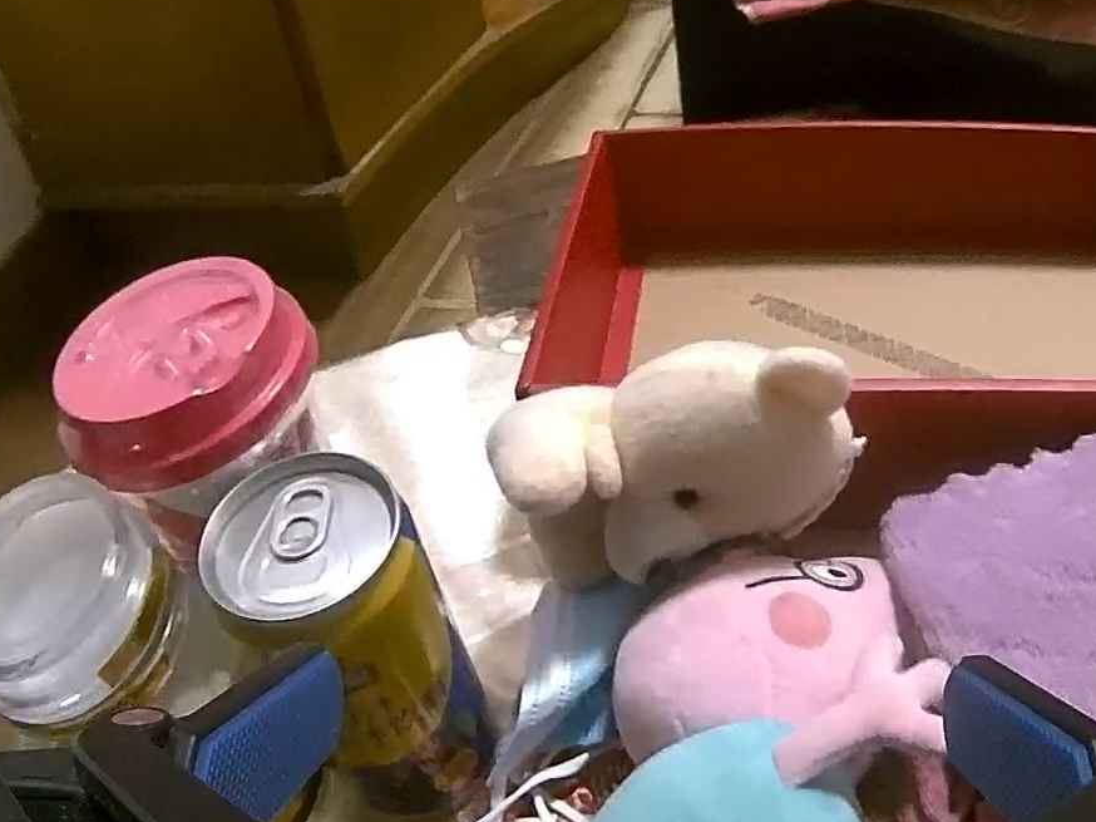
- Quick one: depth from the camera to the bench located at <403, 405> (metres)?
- 0.407 metres.
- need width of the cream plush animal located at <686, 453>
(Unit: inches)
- 2.2 inches.
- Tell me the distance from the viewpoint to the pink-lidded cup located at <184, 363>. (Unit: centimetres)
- 23.1 centimetres.
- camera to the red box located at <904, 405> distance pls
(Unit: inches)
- 11.7 inches.
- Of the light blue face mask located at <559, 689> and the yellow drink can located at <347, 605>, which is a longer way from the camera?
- The light blue face mask.
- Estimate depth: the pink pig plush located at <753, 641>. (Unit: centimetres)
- 23.8 centimetres.
